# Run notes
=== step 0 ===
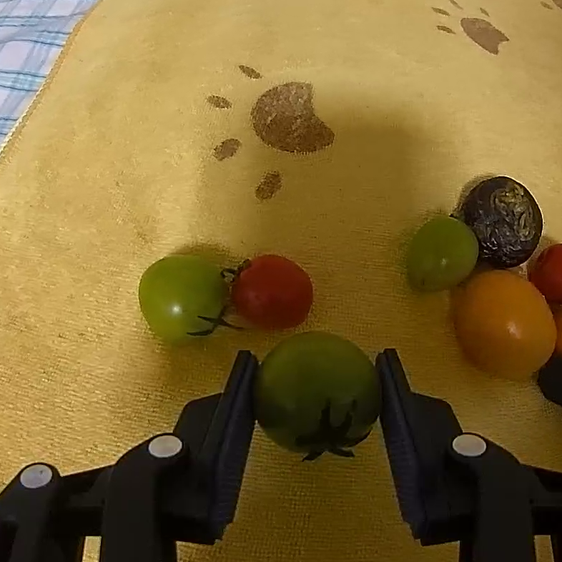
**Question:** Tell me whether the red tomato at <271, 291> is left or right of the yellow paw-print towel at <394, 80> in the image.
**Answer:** left

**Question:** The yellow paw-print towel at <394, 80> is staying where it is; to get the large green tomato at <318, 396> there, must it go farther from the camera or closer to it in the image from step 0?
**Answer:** farther

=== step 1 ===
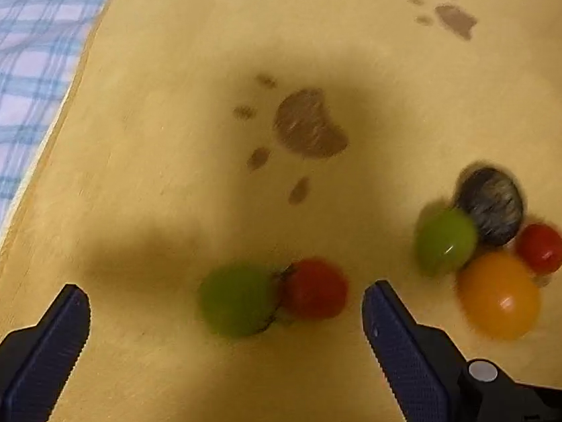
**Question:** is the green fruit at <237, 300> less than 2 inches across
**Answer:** yes

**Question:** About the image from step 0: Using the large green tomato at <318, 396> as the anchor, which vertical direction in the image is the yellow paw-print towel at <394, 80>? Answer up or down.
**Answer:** up

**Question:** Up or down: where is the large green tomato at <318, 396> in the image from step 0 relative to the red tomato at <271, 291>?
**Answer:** down

